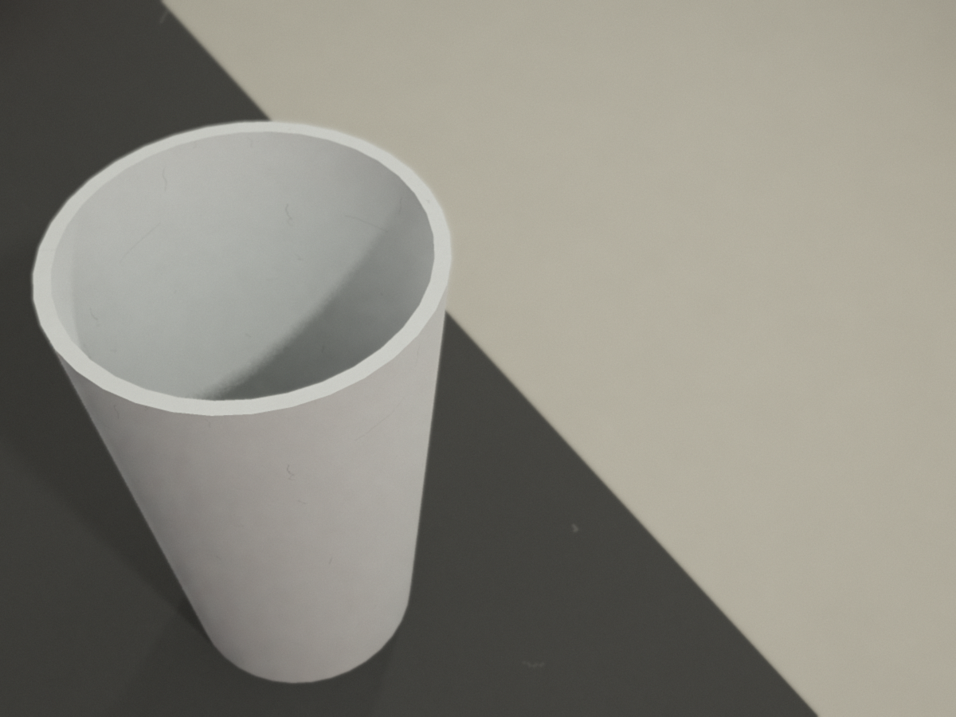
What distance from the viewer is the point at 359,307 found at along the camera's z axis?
273 mm

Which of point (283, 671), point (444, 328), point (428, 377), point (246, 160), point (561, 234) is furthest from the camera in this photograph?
point (561, 234)

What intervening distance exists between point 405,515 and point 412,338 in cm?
6.0

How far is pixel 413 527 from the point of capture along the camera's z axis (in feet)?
0.909

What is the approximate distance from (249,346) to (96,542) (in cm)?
7.4

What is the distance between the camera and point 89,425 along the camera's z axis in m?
0.344

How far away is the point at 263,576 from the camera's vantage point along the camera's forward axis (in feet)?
0.821

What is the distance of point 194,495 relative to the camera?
22.7cm

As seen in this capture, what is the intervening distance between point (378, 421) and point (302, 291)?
0.063m

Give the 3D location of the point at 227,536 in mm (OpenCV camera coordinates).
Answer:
(-46, 33, 237)

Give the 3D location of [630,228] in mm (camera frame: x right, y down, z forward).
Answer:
(160, -136, 1349)

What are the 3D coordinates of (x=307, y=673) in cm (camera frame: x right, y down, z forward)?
(-3.9, 7.1, 29.1)

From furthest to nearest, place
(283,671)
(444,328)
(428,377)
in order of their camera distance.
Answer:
(444,328) → (283,671) → (428,377)

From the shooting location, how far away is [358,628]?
0.283 metres

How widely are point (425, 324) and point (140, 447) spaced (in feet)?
0.173

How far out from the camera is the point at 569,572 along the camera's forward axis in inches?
12.41

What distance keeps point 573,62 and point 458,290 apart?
1.313ft

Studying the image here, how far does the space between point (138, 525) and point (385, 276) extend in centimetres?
10.8

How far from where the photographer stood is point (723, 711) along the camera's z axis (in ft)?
0.957

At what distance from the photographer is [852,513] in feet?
3.666

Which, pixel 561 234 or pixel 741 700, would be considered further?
pixel 561 234

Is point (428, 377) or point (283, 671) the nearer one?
point (428, 377)
